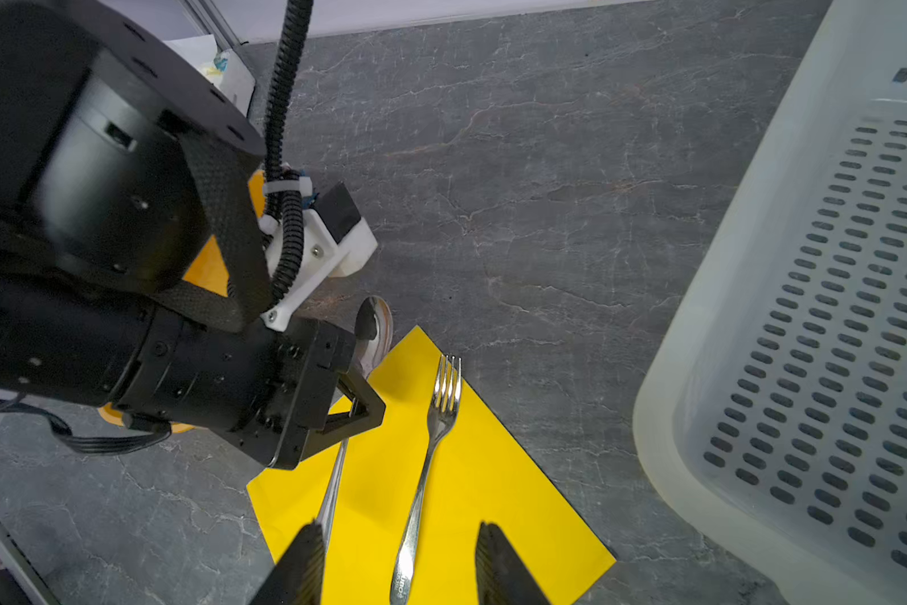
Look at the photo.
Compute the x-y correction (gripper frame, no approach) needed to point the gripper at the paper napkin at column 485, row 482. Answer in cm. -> Right: 6.3 cm / down: 12.4 cm
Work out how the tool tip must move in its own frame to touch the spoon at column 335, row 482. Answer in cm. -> Left: 4.4 cm / down: 14.1 cm / forward: 14.8 cm
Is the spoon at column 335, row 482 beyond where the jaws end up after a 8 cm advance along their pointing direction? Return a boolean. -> True
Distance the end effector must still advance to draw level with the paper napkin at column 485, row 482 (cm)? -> Around 13.1 cm
